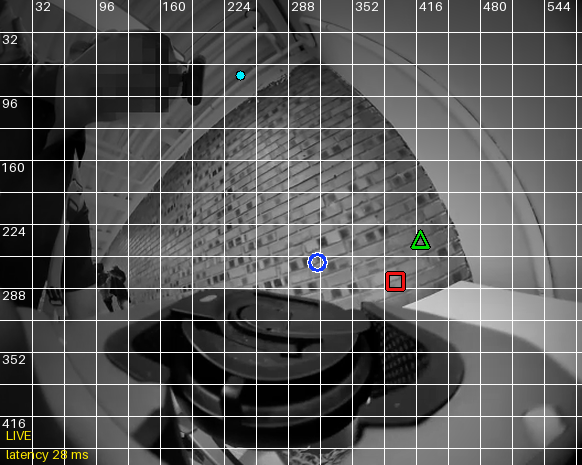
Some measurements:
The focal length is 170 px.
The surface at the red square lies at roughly 0.633 m from the camera.
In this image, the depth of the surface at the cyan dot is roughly 1.226 m.
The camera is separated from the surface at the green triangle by 0.610 m.
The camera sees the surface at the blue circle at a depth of 0.770 m.
